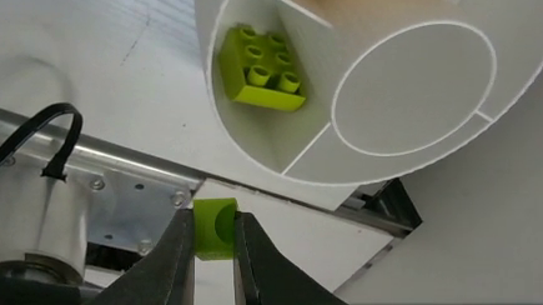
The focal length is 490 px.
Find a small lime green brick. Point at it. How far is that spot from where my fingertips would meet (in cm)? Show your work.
Where the fingertips would meet: at (214, 215), depth: about 14.9 cm
Small lime green brick: at (216, 213), depth: about 13.8 cm
Ahead = object depth - fingertip depth = 13.8 - 14.9 = -1.1 cm
Right of the fingertips: about 0.1 cm
Down from the fingertips: about -0.2 cm
Distance = sqrt(ahead^2 + right^2 + down^2) = sqrt((-1.1)^2 + 0.1^2 + (-0.2)^2) = 1.1 cm
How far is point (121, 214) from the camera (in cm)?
33.9
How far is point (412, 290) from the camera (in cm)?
42.2
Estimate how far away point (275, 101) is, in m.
0.234
